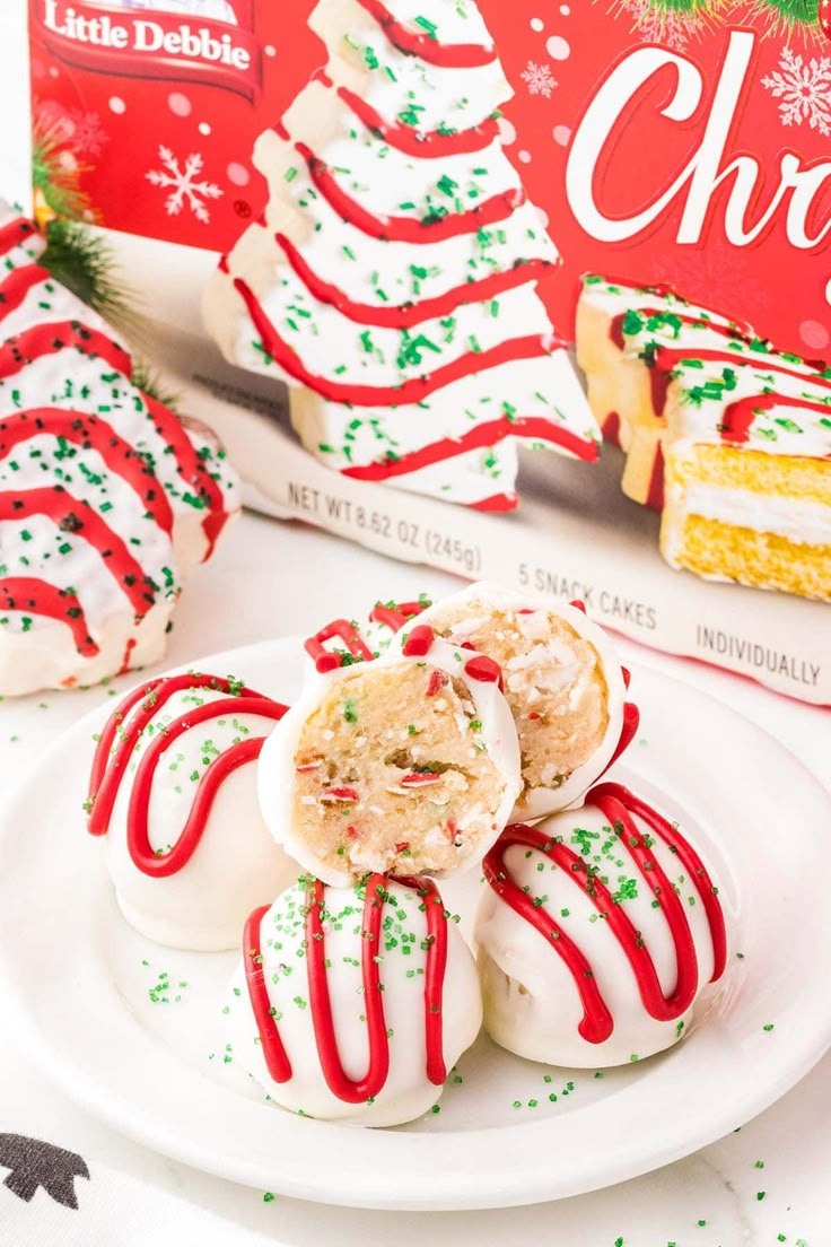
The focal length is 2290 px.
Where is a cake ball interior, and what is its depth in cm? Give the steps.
Location: (395, 772)
Edge pixels: (373, 870), (420, 664)
Size in pixels = √((420 − 373)² + (870 − 664)²) = 211 px
Physical size ≈ 3.3 cm
Distance from the camera = focal length × physical size / size in pixels = 2290 × 3.3 / 211 = 35.8 cm
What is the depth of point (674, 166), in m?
0.422
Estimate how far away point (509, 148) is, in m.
0.442
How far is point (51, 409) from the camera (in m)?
0.463
